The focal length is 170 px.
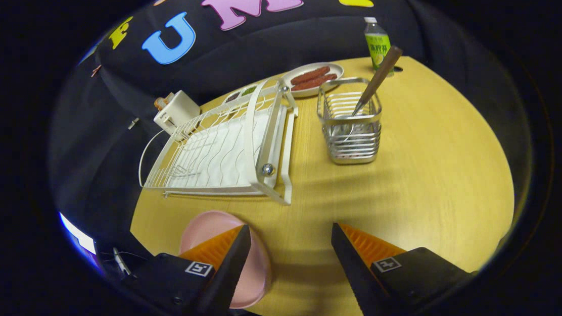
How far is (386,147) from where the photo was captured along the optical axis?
0.22m

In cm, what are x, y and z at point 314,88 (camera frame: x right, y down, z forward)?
(7.6, -19.1, 35.8)

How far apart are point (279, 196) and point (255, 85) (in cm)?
49.5

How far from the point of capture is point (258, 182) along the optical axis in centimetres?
17.4

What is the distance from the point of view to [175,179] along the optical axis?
1.354 ft

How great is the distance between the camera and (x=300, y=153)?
286mm

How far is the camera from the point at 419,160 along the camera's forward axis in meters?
0.18

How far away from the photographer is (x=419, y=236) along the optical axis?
0.12m

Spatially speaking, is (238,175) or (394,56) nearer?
(394,56)

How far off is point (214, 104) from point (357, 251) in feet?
2.48

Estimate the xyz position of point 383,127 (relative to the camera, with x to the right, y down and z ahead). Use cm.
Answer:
(17.7, -6.3, 24.5)

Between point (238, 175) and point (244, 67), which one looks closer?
point (238, 175)

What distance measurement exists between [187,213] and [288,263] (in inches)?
10.51

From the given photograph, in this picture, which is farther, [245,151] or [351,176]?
[351,176]

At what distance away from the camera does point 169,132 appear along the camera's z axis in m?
0.52

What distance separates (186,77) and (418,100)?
90.2 cm

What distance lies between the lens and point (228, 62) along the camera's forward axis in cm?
57.1
